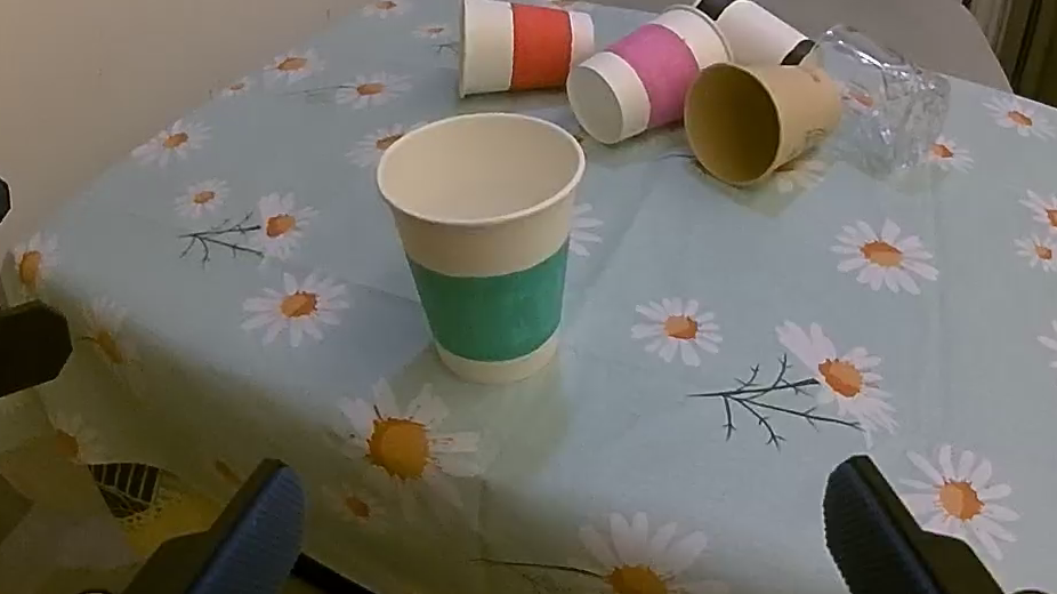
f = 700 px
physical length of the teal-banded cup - 10.5 centimeters
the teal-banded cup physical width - 6.1 centimeters
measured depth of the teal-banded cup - 27.1 centimeters
